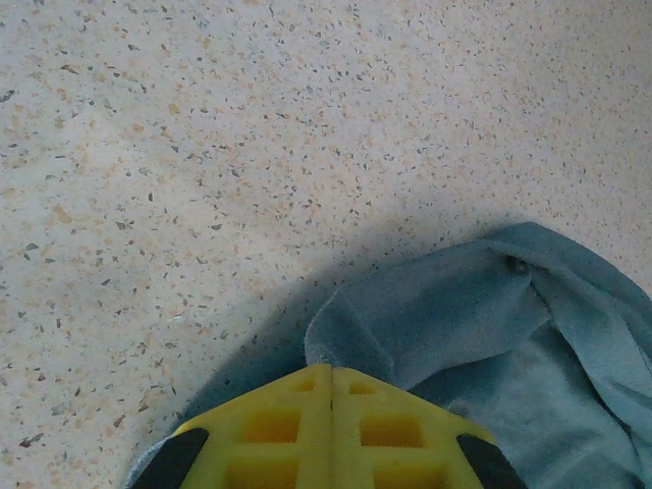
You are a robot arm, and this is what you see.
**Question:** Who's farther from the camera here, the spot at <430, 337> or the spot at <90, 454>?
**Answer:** The spot at <430, 337>.

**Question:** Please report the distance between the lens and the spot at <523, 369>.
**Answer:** 9.2 inches.

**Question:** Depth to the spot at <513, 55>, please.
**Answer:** 11.2 inches.

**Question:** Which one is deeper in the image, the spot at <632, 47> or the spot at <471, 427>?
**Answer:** The spot at <632, 47>.

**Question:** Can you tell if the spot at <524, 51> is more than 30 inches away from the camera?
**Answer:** No.

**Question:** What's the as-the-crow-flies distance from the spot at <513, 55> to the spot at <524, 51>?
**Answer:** 0.6 inches.

